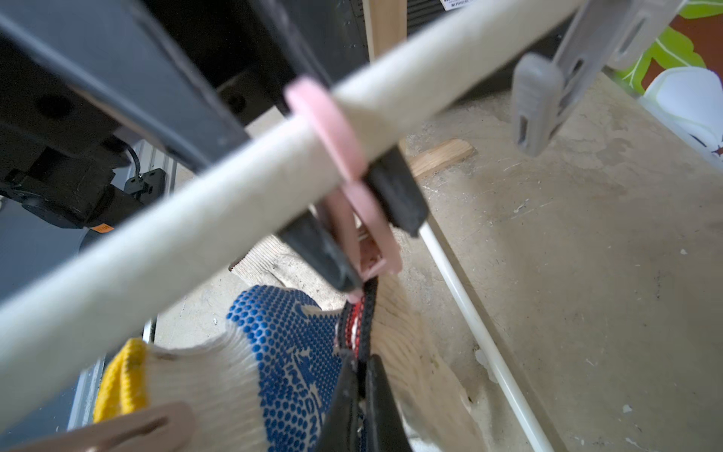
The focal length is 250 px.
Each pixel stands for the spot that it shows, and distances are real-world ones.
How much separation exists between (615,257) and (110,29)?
39.1 cm

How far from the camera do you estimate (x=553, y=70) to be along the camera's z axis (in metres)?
0.07

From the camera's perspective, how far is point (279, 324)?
4.53 inches

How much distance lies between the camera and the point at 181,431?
3.14 inches

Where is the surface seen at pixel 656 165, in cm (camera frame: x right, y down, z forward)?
(35.6, -6.7, 30.2)

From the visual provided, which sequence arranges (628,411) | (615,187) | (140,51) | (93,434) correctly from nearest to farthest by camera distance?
(140,51) → (93,434) → (628,411) → (615,187)

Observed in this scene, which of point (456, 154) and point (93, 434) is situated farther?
point (456, 154)

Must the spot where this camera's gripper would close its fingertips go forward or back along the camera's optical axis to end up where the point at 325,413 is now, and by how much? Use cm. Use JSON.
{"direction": "forward", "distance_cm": 2.3}

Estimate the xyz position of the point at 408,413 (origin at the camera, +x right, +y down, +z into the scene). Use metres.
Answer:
(0.021, 0.077, 0.111)

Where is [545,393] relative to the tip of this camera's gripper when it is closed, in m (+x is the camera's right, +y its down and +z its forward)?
(0.169, 0.093, 0.136)

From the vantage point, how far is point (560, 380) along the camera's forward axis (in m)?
0.23

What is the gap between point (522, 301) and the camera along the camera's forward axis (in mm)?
267

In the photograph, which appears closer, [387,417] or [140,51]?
[140,51]

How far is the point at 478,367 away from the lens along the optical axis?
0.816 ft

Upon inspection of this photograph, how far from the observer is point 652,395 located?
218 millimetres

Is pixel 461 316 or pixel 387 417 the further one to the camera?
pixel 461 316

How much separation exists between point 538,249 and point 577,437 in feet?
0.53

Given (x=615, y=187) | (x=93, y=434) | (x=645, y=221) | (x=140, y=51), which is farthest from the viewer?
(x=615, y=187)

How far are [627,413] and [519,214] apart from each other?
0.619 ft

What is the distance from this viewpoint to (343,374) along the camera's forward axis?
8.1 cm

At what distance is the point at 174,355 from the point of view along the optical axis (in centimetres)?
9.3

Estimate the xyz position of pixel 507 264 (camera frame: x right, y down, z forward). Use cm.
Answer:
(16.6, 4.1, 28.5)

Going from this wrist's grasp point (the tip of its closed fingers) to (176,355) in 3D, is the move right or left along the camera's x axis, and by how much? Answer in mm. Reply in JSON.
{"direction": "left", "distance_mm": 69}

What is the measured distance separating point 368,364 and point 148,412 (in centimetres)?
6.7

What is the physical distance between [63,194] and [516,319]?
21.18 inches

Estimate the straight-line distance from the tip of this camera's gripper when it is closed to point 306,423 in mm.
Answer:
39

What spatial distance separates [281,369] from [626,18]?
158 millimetres
